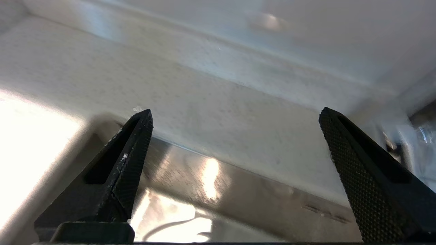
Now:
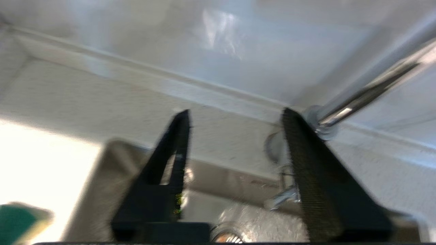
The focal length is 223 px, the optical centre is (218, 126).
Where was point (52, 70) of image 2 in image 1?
[49, 28]
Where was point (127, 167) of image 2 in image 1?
hidden
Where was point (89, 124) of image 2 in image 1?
[75, 93]
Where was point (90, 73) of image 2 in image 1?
[94, 35]
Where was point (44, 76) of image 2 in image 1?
[36, 34]
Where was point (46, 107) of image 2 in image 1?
[26, 68]
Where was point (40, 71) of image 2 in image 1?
[34, 29]
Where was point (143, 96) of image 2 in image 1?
[156, 67]
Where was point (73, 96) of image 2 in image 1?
[65, 59]
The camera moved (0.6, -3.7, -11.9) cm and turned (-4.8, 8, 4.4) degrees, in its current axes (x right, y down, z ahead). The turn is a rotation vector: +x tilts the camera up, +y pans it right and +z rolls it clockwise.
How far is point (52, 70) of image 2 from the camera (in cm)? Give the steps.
Match in image 1: (49, 28)
Lens distortion: small
Without the rotation = (49, 28) rotated by (4.8, -8, -4.4) degrees = (-25, 7)
Shift in x = -25 - 52 = -77 px
Pixels from centre = -25 - 218 = -243 px
Depth = (focal length × move right - pixels from centre × move ahead) / shift = (223 × 0.6 - (-243) × (-11.9)) / (-77) = (133.8 - 2891.7) / (-77) = -2757.9 / (-77) = 35.8 cm
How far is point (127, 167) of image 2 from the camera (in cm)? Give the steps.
Match in image 1: hidden, so can't triangulate
Depth ≈ 32.1 cm
